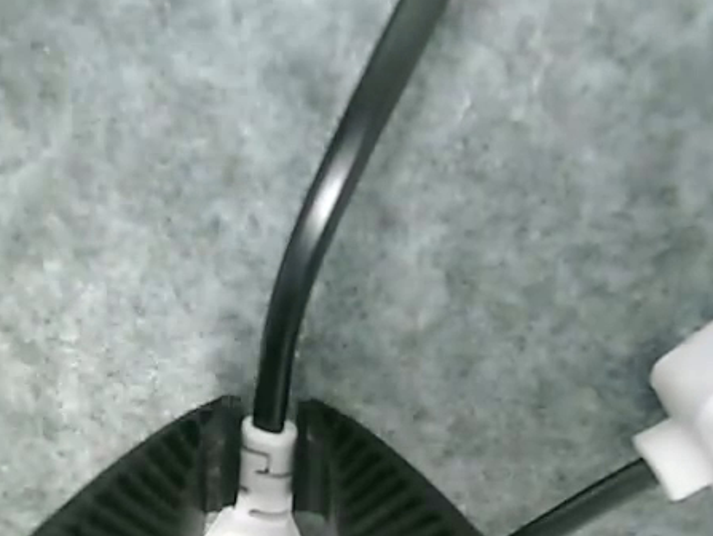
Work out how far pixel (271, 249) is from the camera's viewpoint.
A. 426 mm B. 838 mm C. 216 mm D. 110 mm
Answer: D
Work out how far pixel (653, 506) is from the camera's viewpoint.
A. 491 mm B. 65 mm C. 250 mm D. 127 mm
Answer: D
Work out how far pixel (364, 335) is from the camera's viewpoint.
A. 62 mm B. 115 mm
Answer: B
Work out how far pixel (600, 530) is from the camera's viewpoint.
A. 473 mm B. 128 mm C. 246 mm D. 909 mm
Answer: B
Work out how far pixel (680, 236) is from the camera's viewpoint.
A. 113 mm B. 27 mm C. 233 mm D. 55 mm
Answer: A
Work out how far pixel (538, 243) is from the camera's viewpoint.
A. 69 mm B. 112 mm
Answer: B
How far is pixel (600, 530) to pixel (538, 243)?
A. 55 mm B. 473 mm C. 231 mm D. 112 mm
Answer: A
